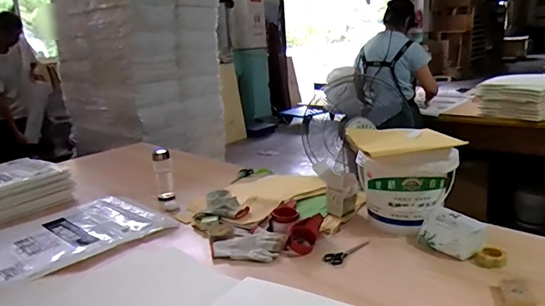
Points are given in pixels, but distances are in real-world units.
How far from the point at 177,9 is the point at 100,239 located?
59.61 inches

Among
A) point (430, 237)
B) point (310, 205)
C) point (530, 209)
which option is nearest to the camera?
point (430, 237)

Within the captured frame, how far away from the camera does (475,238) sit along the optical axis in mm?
1009

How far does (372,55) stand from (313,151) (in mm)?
767

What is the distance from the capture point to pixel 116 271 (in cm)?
114.4

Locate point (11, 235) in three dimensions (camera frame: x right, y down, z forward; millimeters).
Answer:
(-771, 243, 1272)

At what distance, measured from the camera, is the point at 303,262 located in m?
1.059

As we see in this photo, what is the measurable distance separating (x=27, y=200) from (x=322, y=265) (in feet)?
3.336

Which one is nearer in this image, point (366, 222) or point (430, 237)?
point (430, 237)

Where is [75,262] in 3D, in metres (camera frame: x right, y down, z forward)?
(-0.504, 0.281, 1.103)

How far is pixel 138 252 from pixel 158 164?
1.036 feet

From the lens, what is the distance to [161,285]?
1.205m

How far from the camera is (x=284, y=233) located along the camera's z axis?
3.624 feet

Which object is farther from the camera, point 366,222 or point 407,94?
point 407,94

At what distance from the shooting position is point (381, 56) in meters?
2.166

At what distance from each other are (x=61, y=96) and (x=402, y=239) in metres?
2.049

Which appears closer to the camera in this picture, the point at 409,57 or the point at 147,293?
the point at 147,293

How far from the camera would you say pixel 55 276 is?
3.408 ft

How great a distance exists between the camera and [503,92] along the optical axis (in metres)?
2.168

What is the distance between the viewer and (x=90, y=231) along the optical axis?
134.6 cm

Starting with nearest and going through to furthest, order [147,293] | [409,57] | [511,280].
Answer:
[511,280], [147,293], [409,57]

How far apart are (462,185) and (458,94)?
1.900ft

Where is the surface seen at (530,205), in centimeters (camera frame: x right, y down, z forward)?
(149.2, 30.2, 249.2)
